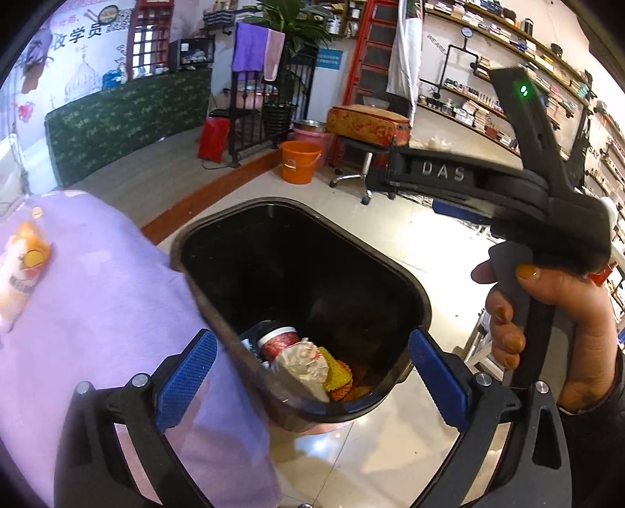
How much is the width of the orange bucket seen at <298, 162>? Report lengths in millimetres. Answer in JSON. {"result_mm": 260}
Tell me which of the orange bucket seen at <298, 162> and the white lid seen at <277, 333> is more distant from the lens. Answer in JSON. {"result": "orange bucket"}
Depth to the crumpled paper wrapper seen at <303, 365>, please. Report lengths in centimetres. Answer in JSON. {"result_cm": 33.4}
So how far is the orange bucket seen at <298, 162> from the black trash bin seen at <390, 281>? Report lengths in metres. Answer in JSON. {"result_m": 1.460}
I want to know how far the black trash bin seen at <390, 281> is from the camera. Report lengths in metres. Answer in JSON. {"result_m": 0.280}
